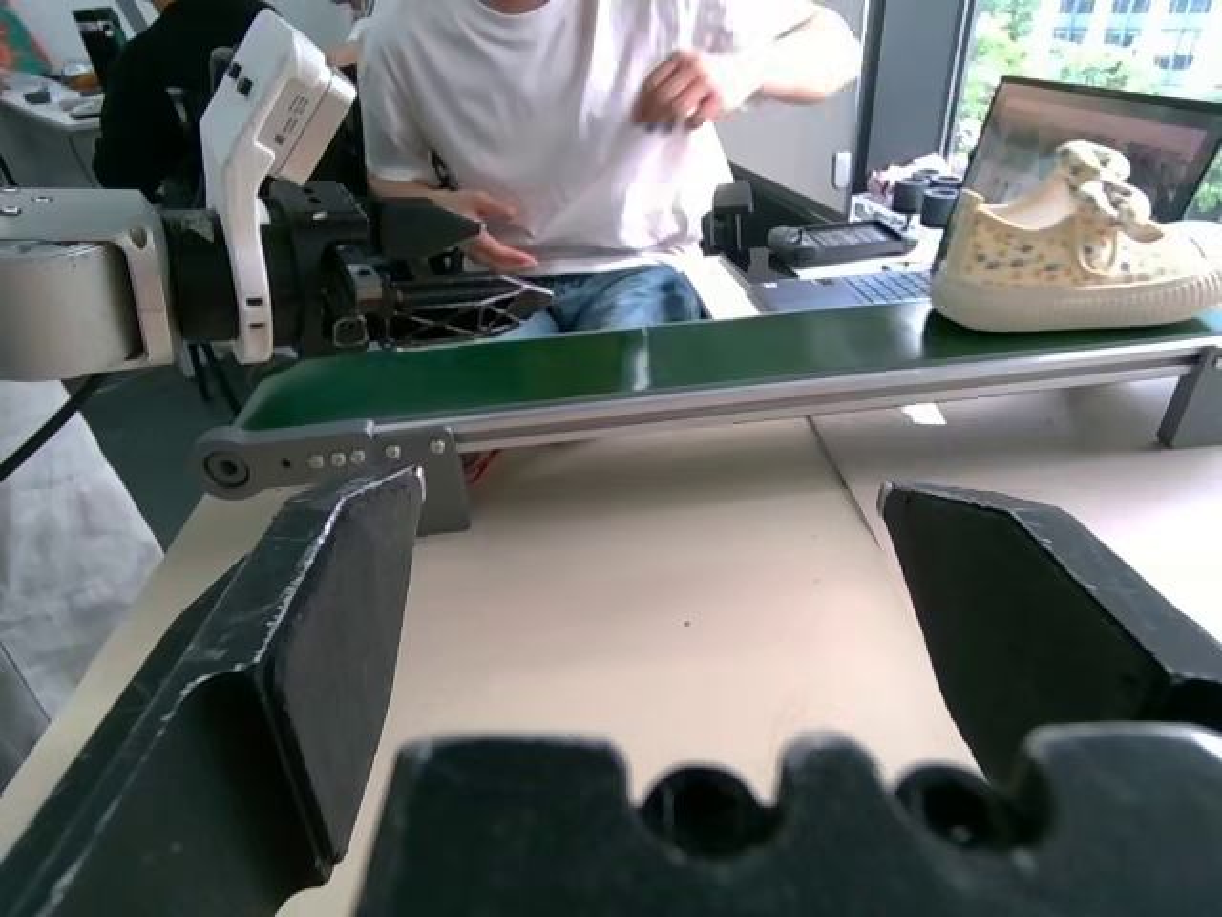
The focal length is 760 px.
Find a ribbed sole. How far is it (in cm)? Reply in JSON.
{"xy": [1007, 310], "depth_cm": 37.3}
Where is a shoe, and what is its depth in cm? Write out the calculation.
Position in the image: (1072, 256)
Edge pixels: (1071, 144), (1079, 327)
Size in pixels = sqrt((1079 - 1071)^2 + (327 - 144)^2) = 183 px
Physical size: about 8.7 cm
Distance = focal length * physical size / size in pixels = 760 * 8.7 / 183 = 36.1 cm
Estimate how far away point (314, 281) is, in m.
0.297
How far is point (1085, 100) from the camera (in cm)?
67.0
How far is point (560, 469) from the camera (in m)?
0.435
